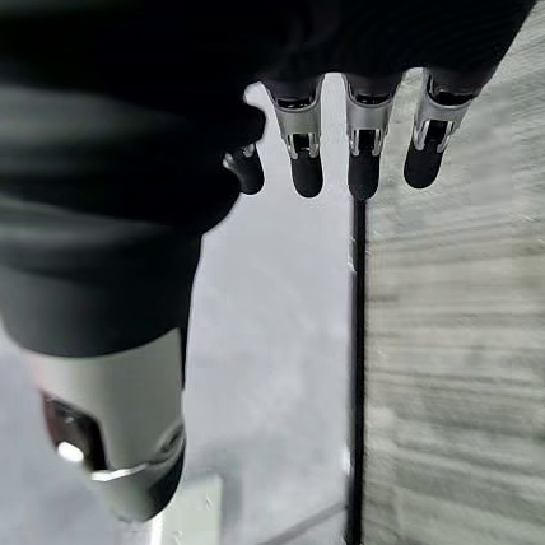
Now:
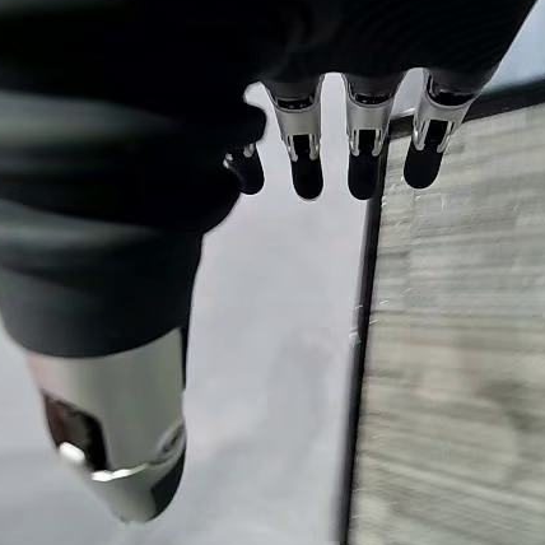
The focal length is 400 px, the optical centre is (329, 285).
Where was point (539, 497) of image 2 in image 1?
[523, 384]
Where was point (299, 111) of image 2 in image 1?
on the gripper
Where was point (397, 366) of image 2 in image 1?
[393, 288]
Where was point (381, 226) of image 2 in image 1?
hidden
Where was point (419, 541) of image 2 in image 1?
[423, 437]
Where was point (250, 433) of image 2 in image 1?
[257, 350]
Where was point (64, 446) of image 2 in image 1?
on the gripper
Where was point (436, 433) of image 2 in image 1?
[430, 342]
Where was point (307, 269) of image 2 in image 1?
[293, 203]
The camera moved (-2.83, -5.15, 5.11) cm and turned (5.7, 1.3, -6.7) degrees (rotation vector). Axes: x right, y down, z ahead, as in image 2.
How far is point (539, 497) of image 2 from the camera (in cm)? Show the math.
Match in image 1: (523, 384)
Lens distortion: small
Corrected for the turn = (523, 384) rotated by (-5.7, -1.3, 6.7) degrees = (503, 448)
Shift in y = 448 - 497 = -49 px
Pixels from centre = 448 - 285 = 163 px
Depth = (focal length × move down - pixels from centre × move ahead) / shift = (400 × (-5.15) - 163 × 5.11) / (-49) = (-2060 - 832.93) / (-49) = -2892.93 / (-49) = 59.0 cm
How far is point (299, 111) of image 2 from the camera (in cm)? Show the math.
Match in image 1: it moves with the camera, so can't triangulate
Depth ≈ 12.7 cm
